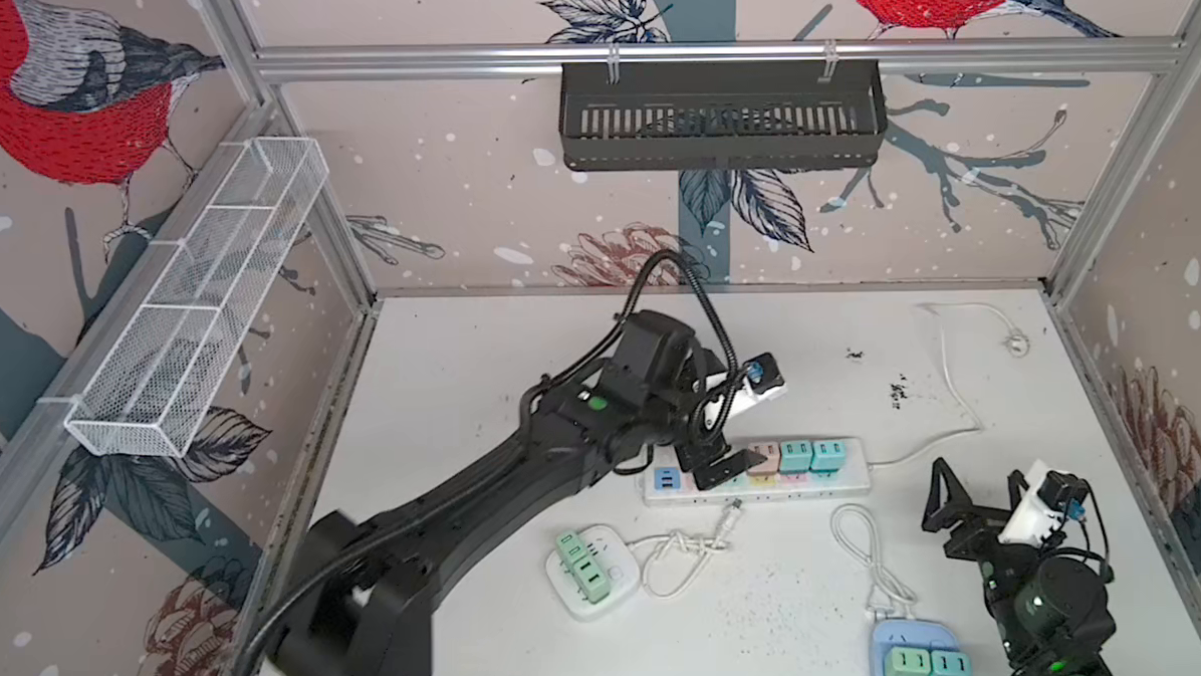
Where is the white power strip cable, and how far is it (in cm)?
(938, 403), 108.3 cm
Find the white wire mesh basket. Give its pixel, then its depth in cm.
(183, 316), 77.8 cm
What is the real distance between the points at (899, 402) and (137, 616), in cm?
98.1
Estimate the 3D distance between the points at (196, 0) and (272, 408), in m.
0.519
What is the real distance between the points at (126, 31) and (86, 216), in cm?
21.1
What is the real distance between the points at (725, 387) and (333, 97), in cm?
71.2
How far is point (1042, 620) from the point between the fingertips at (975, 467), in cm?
21.2
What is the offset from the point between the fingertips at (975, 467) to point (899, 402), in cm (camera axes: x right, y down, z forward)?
-0.4, -5.5, 26.4
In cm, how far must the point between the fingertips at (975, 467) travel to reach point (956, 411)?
27.4
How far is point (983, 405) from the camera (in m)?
1.080
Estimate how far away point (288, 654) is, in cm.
47.0
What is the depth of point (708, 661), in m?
0.865
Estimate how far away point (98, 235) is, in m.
0.732
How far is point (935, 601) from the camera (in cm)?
88.3
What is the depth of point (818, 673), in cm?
84.2
